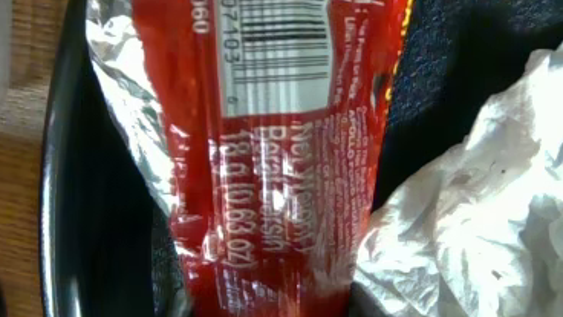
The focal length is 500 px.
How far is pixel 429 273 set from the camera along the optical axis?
9.5 centimetres

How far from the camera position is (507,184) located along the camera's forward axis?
87 mm

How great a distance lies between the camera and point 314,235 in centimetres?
7.8

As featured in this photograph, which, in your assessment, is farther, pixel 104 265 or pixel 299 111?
pixel 104 265

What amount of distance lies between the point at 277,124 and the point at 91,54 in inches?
1.29

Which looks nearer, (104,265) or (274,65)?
(274,65)

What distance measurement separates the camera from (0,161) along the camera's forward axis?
0.12 m

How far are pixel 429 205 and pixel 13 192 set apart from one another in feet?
0.32

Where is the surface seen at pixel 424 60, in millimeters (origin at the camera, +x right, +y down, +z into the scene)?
(28, -19, 96)

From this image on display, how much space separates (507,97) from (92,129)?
2.94 inches

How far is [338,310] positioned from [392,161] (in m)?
0.04

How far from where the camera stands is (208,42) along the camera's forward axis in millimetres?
71

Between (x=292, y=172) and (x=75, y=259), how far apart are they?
0.05m

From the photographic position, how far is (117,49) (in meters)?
0.08

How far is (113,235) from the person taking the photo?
0.10m

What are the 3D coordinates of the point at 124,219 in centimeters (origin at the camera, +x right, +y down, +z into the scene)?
(-3.3, 1.3, 10.6)

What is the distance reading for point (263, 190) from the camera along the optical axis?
0.07 m

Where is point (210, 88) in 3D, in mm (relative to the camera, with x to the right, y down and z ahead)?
(-10, -10, 72)

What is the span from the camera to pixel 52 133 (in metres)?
0.09

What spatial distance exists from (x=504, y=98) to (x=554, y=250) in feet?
0.10
